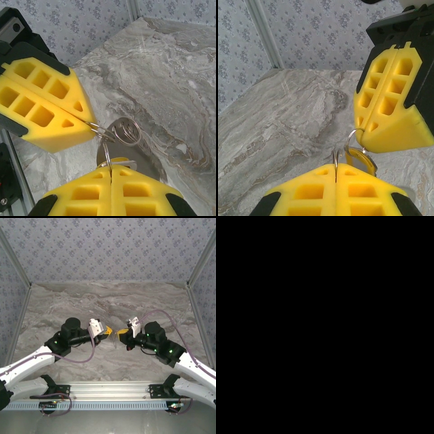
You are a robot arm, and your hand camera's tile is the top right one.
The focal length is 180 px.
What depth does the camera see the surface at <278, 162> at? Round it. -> 41 cm
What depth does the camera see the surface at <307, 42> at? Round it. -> 75 cm
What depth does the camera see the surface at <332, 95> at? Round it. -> 58 cm
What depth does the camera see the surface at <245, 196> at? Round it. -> 36 cm
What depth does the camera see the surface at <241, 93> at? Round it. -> 72 cm
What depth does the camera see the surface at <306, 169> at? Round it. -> 39 cm
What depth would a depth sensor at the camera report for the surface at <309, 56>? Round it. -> 80 cm
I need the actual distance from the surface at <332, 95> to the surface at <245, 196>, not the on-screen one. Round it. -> 36 cm
